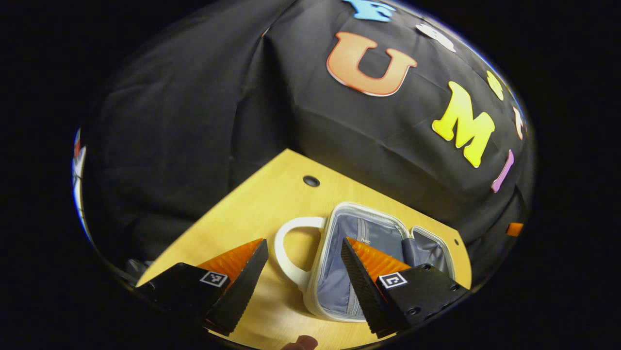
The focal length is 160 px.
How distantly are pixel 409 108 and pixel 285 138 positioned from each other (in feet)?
1.491

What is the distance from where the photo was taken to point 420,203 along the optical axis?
52.0 centimetres

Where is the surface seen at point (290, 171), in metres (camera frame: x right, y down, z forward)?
(-0.054, -0.016, 0.435)

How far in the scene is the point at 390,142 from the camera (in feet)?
1.474

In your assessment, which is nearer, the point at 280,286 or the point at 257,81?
the point at 280,286

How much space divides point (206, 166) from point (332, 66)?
57.5 cm

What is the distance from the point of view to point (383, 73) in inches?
13.81

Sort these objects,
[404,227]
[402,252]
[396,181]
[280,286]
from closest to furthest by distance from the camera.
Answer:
[280,286]
[402,252]
[404,227]
[396,181]

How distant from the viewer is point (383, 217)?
0.979ft

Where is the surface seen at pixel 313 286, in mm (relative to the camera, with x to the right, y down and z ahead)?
(5, 143, 135)

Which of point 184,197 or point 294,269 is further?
point 184,197

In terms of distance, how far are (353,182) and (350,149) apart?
13.0 cm

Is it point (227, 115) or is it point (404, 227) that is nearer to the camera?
point (404, 227)

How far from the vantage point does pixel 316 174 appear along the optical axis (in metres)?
0.476

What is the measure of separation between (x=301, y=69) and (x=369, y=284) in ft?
1.911

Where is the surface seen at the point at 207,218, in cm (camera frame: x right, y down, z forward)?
(-17.2, 7.9, 21.0)

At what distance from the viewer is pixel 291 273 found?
168 mm

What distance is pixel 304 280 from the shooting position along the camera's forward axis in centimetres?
16.4

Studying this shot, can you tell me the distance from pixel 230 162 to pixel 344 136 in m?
0.426

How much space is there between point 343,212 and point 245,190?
0.672 ft

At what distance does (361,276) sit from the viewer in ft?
0.263

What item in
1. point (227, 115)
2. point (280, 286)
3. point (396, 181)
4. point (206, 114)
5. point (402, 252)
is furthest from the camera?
point (396, 181)

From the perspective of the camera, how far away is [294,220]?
0.249m
